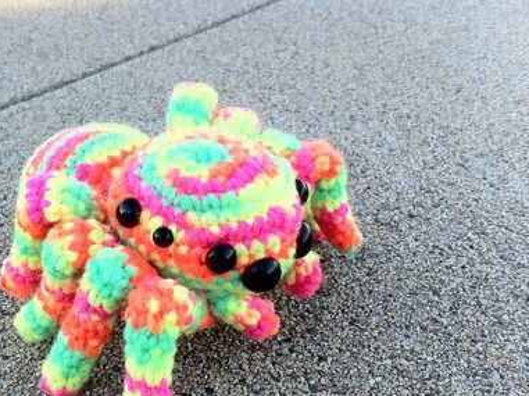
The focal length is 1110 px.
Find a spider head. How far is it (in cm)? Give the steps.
Location: (210, 210)
Endpoints: (117, 175), (299, 243)
Apparent size = sqrt((299 - 117)^2 + (243 - 175)^2) = 194 px
Actual size: about 7.8 cm
Distance = focal length * actual size / apparent size = 1110 * 7.8 / 194 = 44.6 cm
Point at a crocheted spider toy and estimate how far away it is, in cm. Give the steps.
Location: (167, 242)
Endpoints: (20, 331), (328, 145)
Apparent size = sqrt((328 - 20)^2 + (331 - 145)^2) = 360 px
Actual size: about 14.6 cm
Distance = focal length * actual size / apparent size = 1110 * 14.6 / 360 = 45.0 cm
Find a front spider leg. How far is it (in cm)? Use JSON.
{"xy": [154, 357], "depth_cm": 43.7}
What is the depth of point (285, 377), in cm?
48.7
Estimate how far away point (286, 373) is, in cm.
48.9
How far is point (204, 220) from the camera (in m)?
0.44
